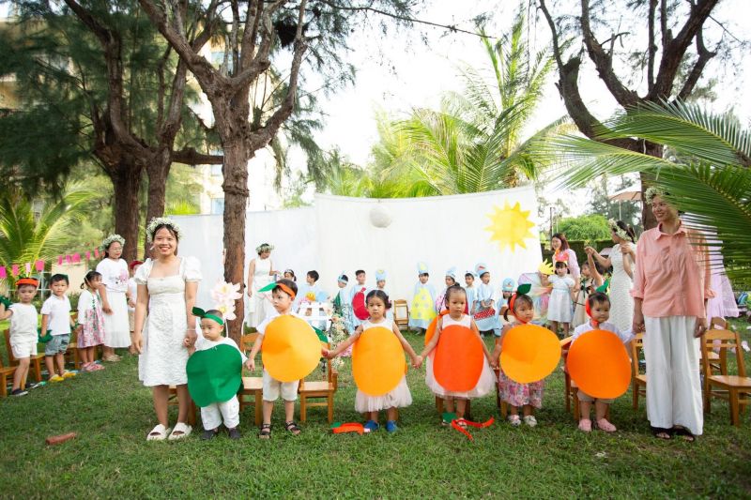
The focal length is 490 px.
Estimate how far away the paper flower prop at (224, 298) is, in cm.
376.2
